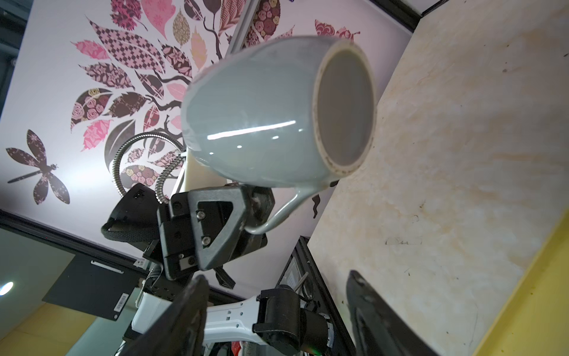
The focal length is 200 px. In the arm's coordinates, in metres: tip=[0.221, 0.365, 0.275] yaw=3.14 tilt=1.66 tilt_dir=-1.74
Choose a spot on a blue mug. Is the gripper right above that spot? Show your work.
Blue mug: at (279, 108)
Going straight down, the gripper lands: below the image
Error right in the image ≈ 0.067 m
Error up in the image ≈ 0.003 m
Image right, in the arm's axes = (cos(yaw), sin(yaw)) = (cos(3.14), sin(3.14)) = (-1.000, 0.002)
Image up, in the arm's axes = (-sin(yaw), cos(yaw)) = (-0.002, -1.000)
Move = error right × image right + error up × image up = 0.067 × (-1.000, 0.002) + 0.003 × (-0.002, -1.000) = (-0.067, -0.003) m
New position = tip + move = (0.221, 0.365) + (-0.067, -0.003) = (0.154, 0.362) m
Length of the move = √((-0.067)² + (-0.003)²) = 0.067 m
Lined up (within 0.02 m)? 0.067 ≥ 0.02, so no
